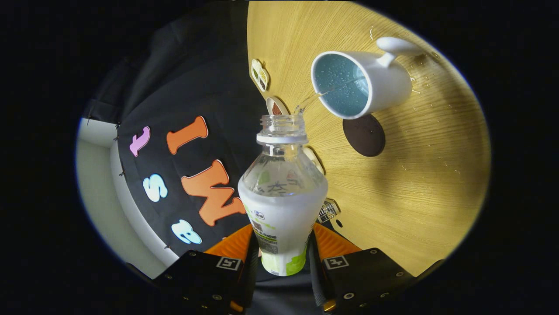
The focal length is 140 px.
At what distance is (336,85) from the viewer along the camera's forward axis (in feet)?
0.48

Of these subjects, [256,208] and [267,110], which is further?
[267,110]

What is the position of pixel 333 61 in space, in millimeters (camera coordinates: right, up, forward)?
(54, 128, 110)

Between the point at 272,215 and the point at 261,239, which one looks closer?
the point at 272,215

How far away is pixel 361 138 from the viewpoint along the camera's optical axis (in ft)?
0.75

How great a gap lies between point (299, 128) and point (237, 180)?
0.65 metres

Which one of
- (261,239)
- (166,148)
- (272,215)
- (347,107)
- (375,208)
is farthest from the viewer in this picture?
(166,148)

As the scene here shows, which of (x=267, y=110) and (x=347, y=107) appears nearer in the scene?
(x=347, y=107)

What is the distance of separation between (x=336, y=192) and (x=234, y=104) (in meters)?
0.68

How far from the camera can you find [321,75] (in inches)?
5.15

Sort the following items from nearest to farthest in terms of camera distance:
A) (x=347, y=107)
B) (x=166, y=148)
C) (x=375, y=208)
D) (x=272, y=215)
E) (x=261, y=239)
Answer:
(x=272, y=215)
(x=261, y=239)
(x=347, y=107)
(x=375, y=208)
(x=166, y=148)

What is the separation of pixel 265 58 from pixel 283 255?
53.1 cm

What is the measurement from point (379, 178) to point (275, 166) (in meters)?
0.24

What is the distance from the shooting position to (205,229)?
639mm

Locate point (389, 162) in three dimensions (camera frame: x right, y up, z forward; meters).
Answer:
(0.177, 0.001, 0.192)

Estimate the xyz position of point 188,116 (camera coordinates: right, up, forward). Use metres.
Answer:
(-0.541, 0.308, 0.646)

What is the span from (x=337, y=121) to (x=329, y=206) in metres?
0.35

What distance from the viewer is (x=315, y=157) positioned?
1.432 feet

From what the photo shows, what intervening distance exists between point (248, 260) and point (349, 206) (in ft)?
1.32

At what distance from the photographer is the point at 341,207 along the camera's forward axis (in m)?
0.46

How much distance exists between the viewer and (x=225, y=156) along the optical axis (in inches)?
26.40

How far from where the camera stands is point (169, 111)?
62.5 centimetres

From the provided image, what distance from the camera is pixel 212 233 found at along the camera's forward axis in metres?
0.64
